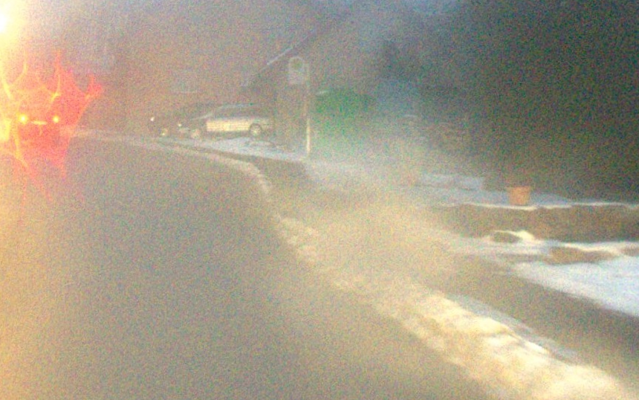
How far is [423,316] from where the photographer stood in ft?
30.0

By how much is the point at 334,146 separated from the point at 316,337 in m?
26.5

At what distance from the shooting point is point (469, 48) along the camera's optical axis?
23377 millimetres

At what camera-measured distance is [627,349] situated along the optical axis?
8110mm

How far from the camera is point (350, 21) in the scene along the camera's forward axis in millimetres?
53563

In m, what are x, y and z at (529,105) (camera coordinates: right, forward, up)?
(3.86, 22.60, 1.66)

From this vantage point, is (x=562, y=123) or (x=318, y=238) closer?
(x=318, y=238)

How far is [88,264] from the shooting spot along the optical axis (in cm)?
1210

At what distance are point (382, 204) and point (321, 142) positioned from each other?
608 inches

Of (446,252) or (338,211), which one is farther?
(338,211)

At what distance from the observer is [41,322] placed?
348 inches

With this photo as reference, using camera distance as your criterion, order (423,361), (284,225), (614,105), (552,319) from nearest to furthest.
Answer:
(423,361) < (552,319) < (284,225) < (614,105)

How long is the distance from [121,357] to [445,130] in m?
23.9

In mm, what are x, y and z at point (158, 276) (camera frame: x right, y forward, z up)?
(-1533, 11422, -692)

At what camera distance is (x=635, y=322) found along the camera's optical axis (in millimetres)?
9248

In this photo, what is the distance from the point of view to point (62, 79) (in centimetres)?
6973

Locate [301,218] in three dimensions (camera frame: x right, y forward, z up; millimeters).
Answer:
(-254, 16333, -229)

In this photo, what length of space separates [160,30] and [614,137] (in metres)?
39.2

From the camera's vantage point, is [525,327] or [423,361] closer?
[423,361]

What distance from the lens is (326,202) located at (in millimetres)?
19601

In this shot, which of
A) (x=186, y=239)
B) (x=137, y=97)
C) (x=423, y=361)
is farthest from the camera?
(x=137, y=97)

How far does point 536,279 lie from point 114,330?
15.6ft

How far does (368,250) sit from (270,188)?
37.0 feet
